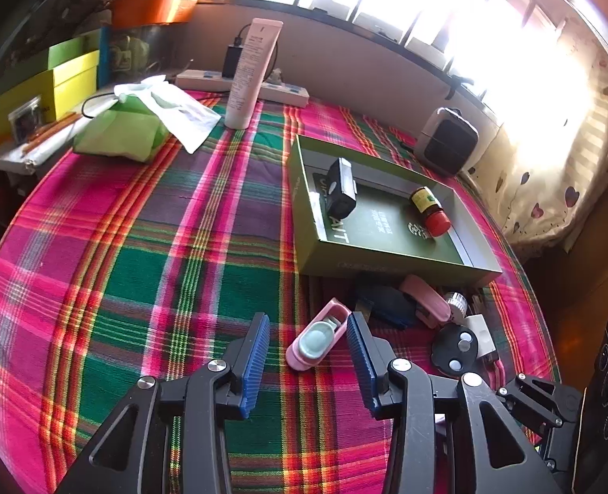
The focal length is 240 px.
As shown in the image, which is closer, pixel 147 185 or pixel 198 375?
pixel 198 375

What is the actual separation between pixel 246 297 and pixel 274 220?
72mm

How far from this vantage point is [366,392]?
0.07m

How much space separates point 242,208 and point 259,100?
30.1 cm

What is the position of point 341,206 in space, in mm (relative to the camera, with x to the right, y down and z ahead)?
(31, -34, 202)

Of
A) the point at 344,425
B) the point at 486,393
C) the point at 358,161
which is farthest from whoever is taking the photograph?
the point at 358,161

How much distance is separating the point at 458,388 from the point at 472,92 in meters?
0.77

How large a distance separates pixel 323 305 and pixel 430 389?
0.10 meters

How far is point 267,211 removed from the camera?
0.639 ft

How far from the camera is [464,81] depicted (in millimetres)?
430

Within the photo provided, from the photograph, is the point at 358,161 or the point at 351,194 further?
the point at 358,161

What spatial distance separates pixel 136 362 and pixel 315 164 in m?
0.24

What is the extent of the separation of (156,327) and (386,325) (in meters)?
0.15

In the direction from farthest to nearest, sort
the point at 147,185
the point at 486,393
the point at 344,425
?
the point at 147,185 → the point at 344,425 → the point at 486,393

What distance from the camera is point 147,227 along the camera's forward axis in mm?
148

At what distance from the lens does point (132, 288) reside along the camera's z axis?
0.12 metres

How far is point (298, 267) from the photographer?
16.6cm

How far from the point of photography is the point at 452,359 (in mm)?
143

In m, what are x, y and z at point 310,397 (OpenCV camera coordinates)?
(0.003, 0.082, 0.115)

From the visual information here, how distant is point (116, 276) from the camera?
4.67 inches

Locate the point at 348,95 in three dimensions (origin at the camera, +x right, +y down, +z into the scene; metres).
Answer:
(0.109, -0.382, 0.519)

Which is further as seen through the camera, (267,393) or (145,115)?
(145,115)

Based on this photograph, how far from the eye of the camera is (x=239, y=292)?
143mm
